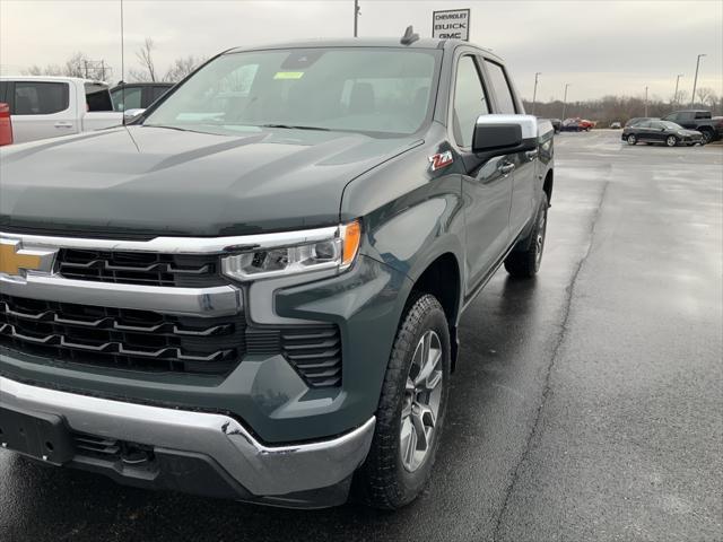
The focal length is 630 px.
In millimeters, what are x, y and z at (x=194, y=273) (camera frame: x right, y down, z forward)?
(-481, 8, 1806)

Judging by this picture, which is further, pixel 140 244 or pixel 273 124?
pixel 273 124

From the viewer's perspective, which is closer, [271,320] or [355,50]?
[271,320]

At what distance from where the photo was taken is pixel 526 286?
596cm

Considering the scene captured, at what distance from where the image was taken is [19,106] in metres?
9.43

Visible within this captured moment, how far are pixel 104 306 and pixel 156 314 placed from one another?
15cm

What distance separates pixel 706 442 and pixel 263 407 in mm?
2473

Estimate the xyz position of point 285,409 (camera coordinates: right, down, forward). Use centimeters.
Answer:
(-22, 41, 184)

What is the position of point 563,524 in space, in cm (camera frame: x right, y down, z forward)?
(80, 101, 249)

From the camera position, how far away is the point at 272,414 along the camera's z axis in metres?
1.82

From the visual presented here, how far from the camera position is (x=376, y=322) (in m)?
1.99

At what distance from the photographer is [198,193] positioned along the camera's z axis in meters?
1.86

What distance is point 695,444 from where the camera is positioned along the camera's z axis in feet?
10.3

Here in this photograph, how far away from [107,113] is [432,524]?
9.14m

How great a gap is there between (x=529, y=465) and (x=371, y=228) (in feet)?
5.13

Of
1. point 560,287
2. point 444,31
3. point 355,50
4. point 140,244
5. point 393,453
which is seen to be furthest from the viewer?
point 444,31

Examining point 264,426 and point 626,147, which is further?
point 626,147

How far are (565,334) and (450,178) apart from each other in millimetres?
2408

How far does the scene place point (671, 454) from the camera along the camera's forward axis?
9.95 feet

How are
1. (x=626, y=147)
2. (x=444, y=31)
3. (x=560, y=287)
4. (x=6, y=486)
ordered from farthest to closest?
(x=626, y=147) > (x=444, y=31) > (x=560, y=287) > (x=6, y=486)

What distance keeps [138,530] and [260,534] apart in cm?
48

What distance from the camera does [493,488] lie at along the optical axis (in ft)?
8.95

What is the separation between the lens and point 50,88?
9.50 metres
